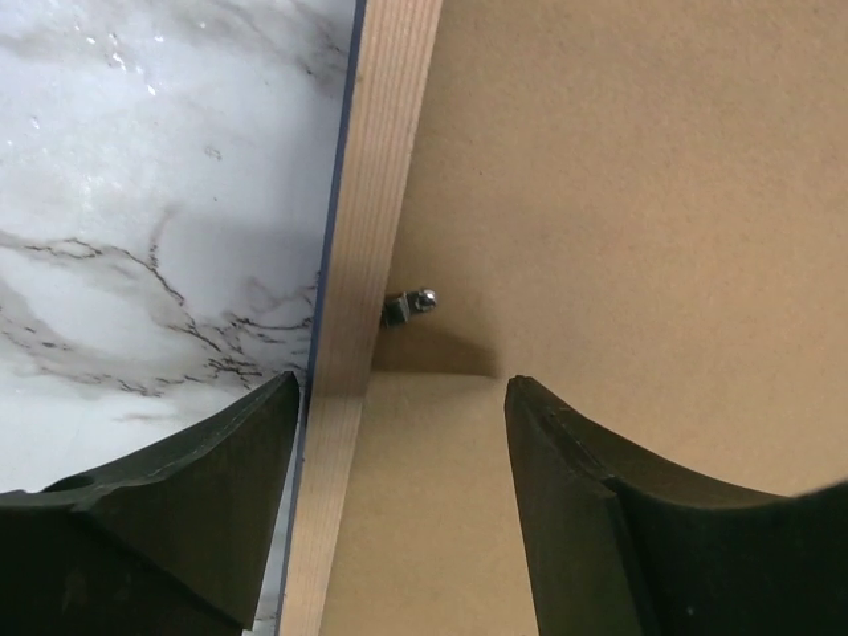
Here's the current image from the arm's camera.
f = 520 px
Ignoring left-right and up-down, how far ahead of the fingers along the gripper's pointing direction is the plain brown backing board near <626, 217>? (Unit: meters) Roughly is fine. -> about 0.03 m
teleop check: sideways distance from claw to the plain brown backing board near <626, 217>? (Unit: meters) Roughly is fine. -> 0.06 m right
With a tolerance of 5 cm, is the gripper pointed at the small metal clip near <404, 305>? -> yes
